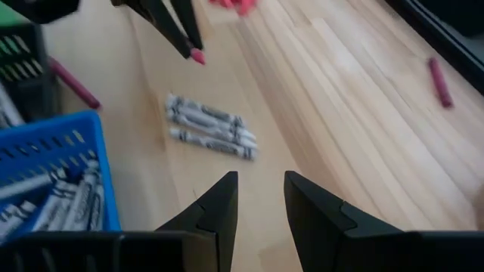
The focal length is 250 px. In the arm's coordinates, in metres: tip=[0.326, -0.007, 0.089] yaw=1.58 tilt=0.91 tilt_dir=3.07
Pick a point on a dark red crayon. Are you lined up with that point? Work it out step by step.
Dark red crayon: pixel (437, 76)
Going straight down, the gripper lands at: (241, 226)
Offset right in the image: about 0.251 m
Offset up in the image: about 0.186 m
Image right, in the arm's axes = (cos(yaw), sin(yaw)) = (cos(1.58), sin(1.58)) = (-0.009, 1.000)
Image up, in the arm's axes = (-sin(yaw), cos(yaw)) = (-1.000, -0.009)
Move = offset right * image right + offset up * image up = 0.251 * (-0.009, 1.000) + 0.186 * (-1.000, -0.009) = (-0.188, 0.249) m
New position = tip + move = (0.326, -0.007) + (-0.188, 0.249) = (0.138, 0.242) m
Distance to move = sqrt((-0.188)^2 + 0.249^2) = 0.312 m
Lined up (within 0.02 m)? 0.312 >= 0.02, so no
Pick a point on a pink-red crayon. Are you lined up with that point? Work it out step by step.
Pink-red crayon: pixel (61, 72)
Going straight down, the gripper lands at: (241, 226)
Offset right in the image: about -0.183 m
Offset up in the image: about 0.143 m
Image right, in the arm's axes = (cos(yaw), sin(yaw)) = (cos(1.58), sin(1.58)) = (-0.009, 1.000)
Image up, in the arm's axes = (-sin(yaw), cos(yaw)) = (-1.000, -0.009)
Move = offset right * image right + offset up * image up = -0.183 * (-0.009, 1.000) + 0.143 * (-1.000, -0.009) = (-0.141, -0.184) m
New position = tip + move = (0.326, -0.007) + (-0.141, -0.184) = (0.185, -0.191) m
Distance to move = sqrt((-0.141)^2 + (-0.184)^2) = 0.232 m
Lined up (within 0.02 m)? 0.232 >= 0.02, so no
